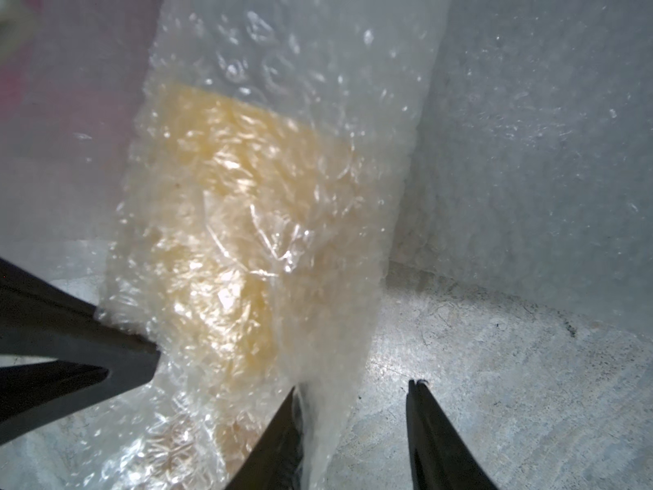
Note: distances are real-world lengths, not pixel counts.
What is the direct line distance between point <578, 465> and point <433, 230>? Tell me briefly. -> The distance of point <578, 465> from point <433, 230> is about 14.8 cm.
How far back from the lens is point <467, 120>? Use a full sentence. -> From where the picture was taken, point <467, 120> is about 14.0 cm away.
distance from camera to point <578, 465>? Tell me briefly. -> The scene depth at point <578, 465> is 14.3 cm.
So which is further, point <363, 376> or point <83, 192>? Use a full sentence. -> Ranking point <363, 376> and point <83, 192> by depth, the farther comes out as point <83, 192>.
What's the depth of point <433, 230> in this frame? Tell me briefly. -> The z-distance from the camera to point <433, 230> is 15.0 cm.
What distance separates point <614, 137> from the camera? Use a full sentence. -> From where the picture was taken, point <614, 137> is about 12.4 cm away.
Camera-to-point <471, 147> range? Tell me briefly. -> The range from the camera to point <471, 147> is 14.1 cm.
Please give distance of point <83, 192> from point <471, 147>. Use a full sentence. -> The direct distance between point <83, 192> and point <471, 147> works out to 25.3 cm.
